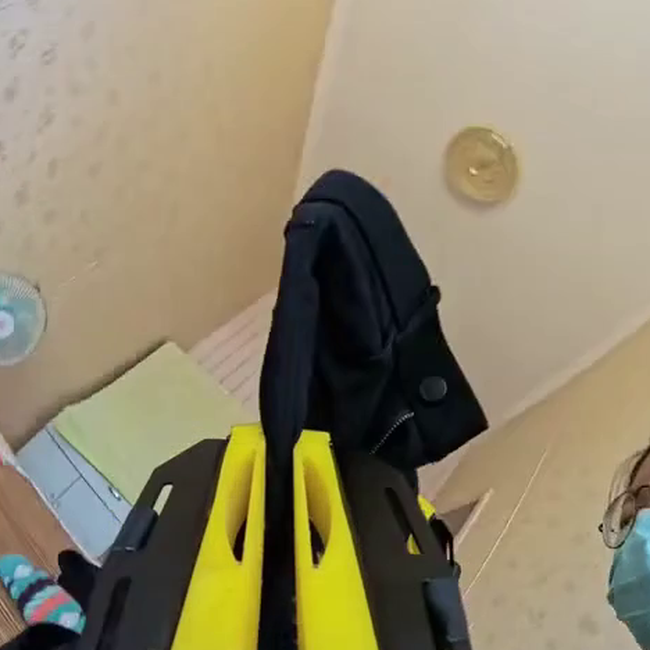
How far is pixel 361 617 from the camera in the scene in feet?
0.189

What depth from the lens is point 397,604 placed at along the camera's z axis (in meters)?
0.061

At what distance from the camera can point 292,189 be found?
103.33 inches

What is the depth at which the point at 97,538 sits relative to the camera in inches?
64.37

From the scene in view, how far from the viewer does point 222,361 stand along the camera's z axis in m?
2.848

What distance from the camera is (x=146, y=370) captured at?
2346 millimetres

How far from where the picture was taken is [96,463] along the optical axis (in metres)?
1.857

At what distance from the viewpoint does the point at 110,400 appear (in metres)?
2.121

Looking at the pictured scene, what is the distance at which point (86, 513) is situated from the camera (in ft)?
5.559
